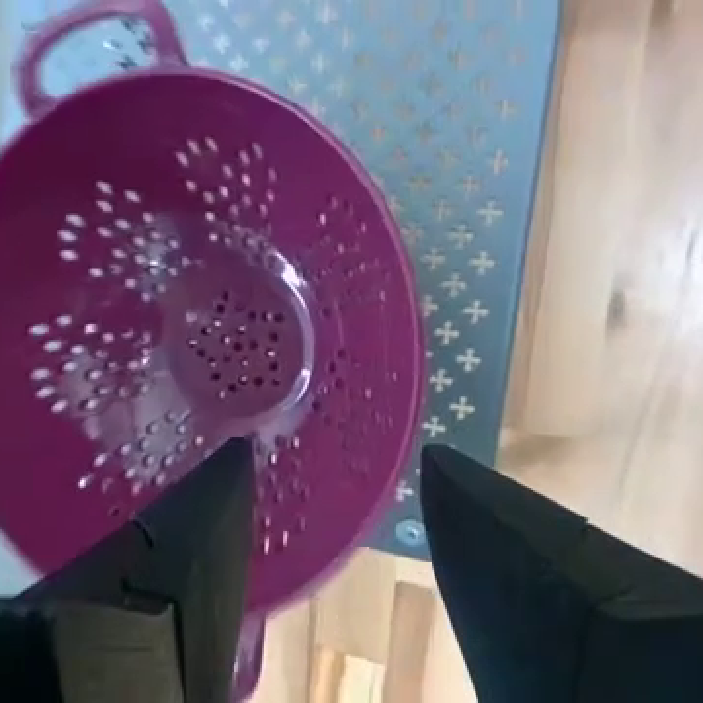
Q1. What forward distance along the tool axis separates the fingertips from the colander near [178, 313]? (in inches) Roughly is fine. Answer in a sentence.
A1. The colander near [178, 313] lies ahead of the gripper tips, along the gripper axis, by 5 in.

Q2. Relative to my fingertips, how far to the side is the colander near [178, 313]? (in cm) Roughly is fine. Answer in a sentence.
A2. The lateral move that lines the hand up with the colander near [178, 313] is 5 cm to the left.

